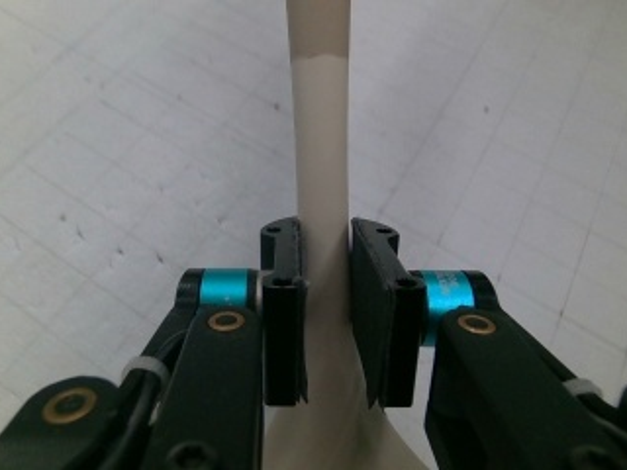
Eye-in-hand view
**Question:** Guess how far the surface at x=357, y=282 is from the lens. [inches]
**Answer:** About 3.7 inches.

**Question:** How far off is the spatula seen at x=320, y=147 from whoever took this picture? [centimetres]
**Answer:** About 9.6 centimetres.

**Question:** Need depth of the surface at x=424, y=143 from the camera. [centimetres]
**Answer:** About 17.9 centimetres.

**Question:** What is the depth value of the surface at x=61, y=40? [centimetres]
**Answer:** About 17.9 centimetres.

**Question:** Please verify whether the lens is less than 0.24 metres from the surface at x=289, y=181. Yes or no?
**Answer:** Yes.

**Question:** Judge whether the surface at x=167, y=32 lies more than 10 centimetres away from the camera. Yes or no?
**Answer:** Yes.

